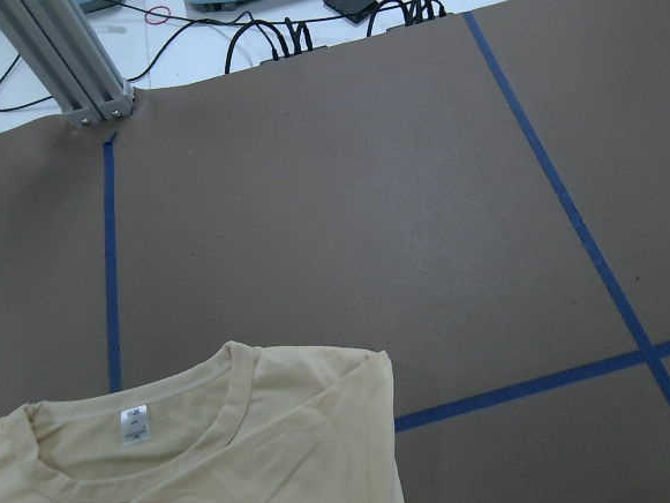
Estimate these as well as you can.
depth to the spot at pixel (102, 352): 44 centimeters.
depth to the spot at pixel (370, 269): 44 centimeters.
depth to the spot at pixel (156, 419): 40 centimeters.
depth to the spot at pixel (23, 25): 46 centimeters.
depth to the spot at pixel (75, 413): 41 centimeters.
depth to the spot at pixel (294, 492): 36 centimeters.
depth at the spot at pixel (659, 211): 44 centimeters.
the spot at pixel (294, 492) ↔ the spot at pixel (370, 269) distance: 18 centimeters.
